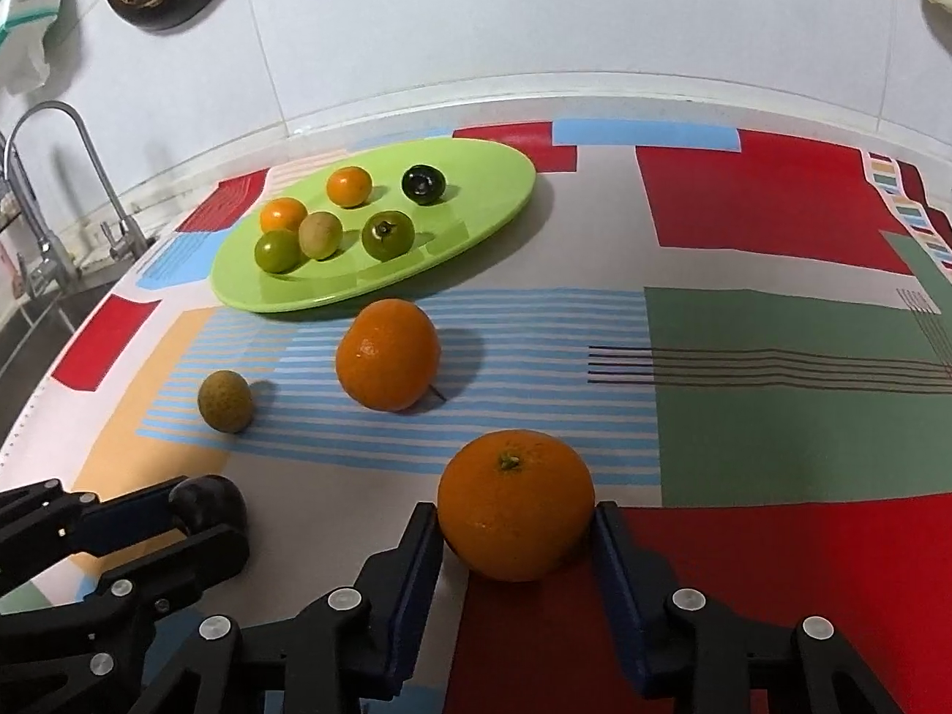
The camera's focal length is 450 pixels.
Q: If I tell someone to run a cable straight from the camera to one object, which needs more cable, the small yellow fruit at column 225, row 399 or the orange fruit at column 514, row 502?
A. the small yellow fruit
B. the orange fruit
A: A
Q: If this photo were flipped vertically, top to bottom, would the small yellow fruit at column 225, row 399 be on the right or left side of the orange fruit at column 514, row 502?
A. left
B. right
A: A
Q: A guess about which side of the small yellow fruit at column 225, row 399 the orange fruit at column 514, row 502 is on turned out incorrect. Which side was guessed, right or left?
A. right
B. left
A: B
